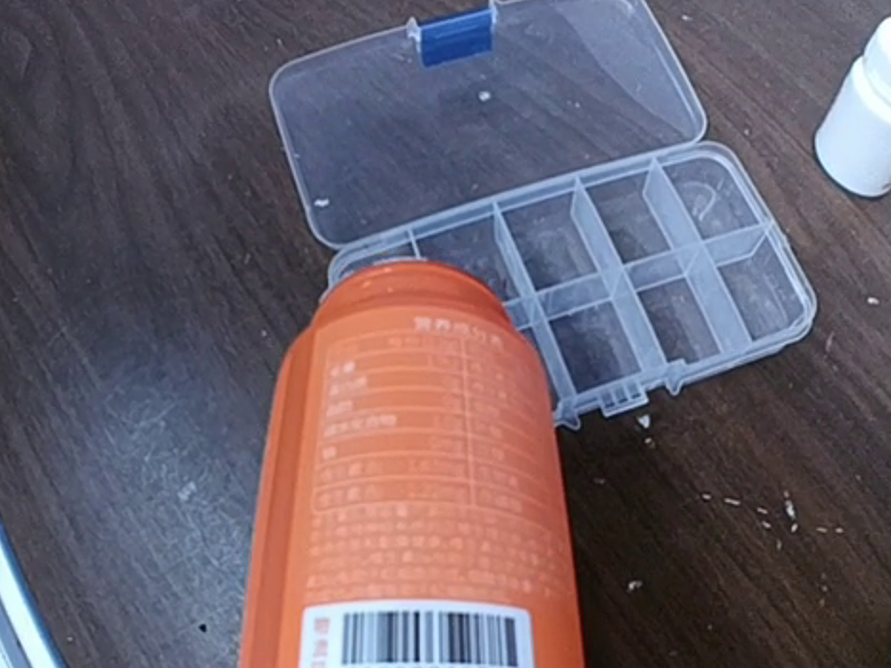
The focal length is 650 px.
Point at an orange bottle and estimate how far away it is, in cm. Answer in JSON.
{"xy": [418, 577], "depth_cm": 7.4}
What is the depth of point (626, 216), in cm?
17.1
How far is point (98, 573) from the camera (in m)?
0.182
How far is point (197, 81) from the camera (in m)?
0.230
